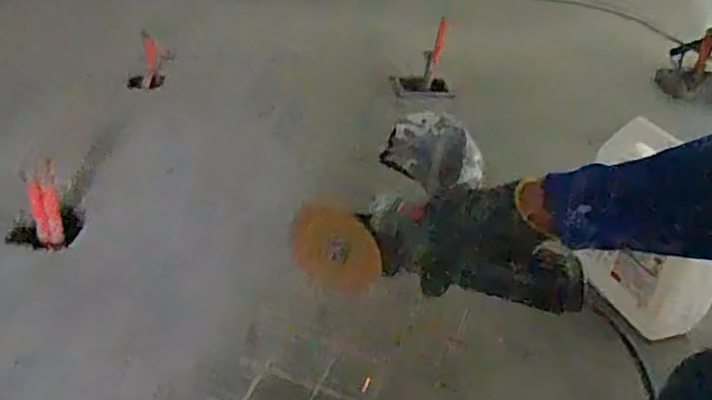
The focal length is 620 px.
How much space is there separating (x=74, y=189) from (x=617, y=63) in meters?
1.604

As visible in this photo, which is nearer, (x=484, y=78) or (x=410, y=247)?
(x=410, y=247)

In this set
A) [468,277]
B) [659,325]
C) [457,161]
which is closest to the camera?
[468,277]

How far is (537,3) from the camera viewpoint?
179.7 centimetres

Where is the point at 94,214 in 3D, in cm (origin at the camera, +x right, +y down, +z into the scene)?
(-48.1, 2.7, 114.3)

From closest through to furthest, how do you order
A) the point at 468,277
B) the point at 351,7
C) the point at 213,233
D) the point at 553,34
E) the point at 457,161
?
1. the point at 468,277
2. the point at 457,161
3. the point at 213,233
4. the point at 351,7
5. the point at 553,34

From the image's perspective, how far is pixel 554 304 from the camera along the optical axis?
584 mm

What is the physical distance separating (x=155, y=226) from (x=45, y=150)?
24.1 cm

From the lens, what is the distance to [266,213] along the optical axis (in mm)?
1338

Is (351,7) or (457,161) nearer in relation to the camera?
(457,161)

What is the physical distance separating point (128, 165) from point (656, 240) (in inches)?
39.70

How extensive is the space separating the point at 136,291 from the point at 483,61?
1222 millimetres

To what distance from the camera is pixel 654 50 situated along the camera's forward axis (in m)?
1.872

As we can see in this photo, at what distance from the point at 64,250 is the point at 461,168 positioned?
0.705 meters

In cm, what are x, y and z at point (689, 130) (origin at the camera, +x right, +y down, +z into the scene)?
(104.3, -21.8, 194.2)

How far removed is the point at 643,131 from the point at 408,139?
0.346 meters

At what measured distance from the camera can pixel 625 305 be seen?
90.6cm

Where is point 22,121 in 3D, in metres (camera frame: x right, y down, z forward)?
(-0.601, -0.142, 1.118)

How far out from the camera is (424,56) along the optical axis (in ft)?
5.774

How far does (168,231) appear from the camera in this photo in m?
1.224

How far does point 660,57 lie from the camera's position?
187.8 cm

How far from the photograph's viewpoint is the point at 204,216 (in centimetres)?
127.9

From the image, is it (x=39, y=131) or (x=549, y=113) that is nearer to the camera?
(x=39, y=131)
